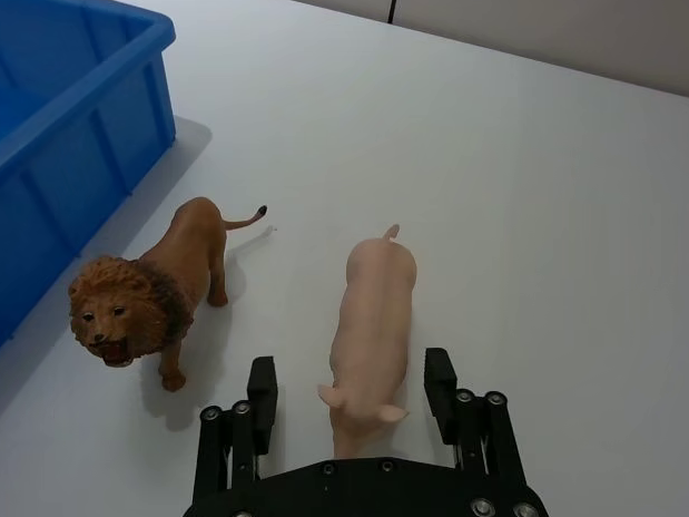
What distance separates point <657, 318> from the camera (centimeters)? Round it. Maybe 23 centimeters.
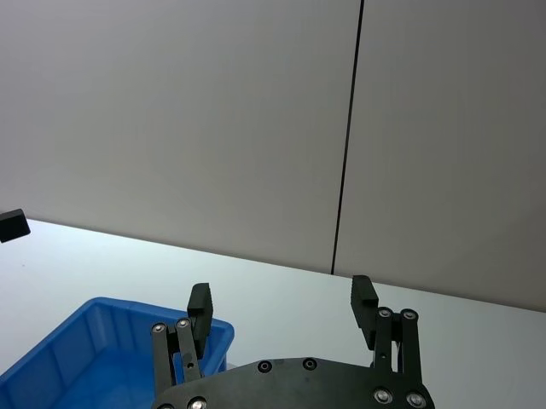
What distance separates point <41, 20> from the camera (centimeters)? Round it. Maybe 55 centimeters.
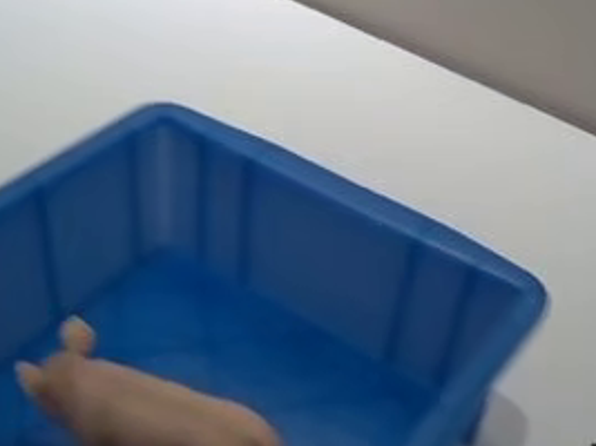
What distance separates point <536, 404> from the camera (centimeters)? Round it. Maybe 35 centimeters.
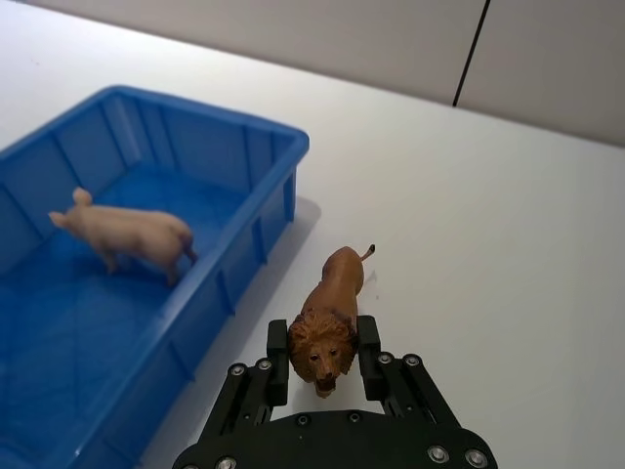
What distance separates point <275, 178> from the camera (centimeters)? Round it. Maybe 24 centimeters.
